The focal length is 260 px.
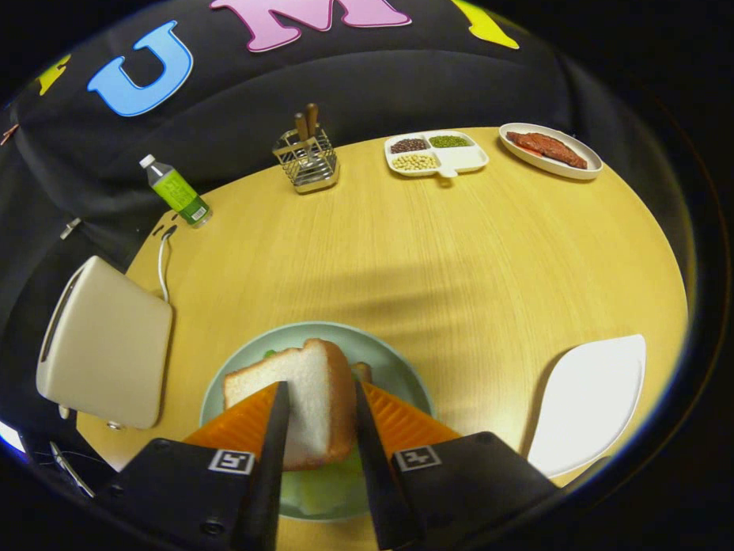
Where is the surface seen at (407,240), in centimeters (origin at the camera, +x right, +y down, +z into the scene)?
(4.6, -4.5, 28.5)

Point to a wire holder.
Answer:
(307,160)

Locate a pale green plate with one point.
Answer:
(395, 369)

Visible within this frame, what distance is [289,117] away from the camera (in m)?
0.458

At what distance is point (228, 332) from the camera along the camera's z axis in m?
0.259

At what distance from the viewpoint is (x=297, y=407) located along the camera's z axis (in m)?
0.124

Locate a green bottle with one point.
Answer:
[177,192]

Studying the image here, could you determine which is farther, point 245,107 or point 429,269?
point 245,107

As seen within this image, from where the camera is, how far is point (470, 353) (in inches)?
7.51

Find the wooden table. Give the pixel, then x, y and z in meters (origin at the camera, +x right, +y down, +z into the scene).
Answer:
(440, 250), at (0.078, -0.030, 0.266)

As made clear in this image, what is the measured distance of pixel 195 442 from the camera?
63mm

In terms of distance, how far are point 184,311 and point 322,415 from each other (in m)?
0.303

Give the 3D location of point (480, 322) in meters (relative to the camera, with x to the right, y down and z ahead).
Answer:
(0.099, 0.044, 0.205)

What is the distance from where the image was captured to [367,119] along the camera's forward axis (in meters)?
0.478

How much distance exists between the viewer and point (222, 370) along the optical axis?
0.182 metres

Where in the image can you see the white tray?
(586, 404)

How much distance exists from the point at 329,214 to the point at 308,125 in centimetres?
15.1

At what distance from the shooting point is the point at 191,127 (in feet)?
1.385

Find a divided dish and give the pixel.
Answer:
(436,153)

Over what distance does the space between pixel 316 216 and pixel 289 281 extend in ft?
0.417

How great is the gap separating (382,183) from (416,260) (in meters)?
0.180

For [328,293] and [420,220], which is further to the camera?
[420,220]

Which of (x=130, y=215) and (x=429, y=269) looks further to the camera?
(x=130, y=215)
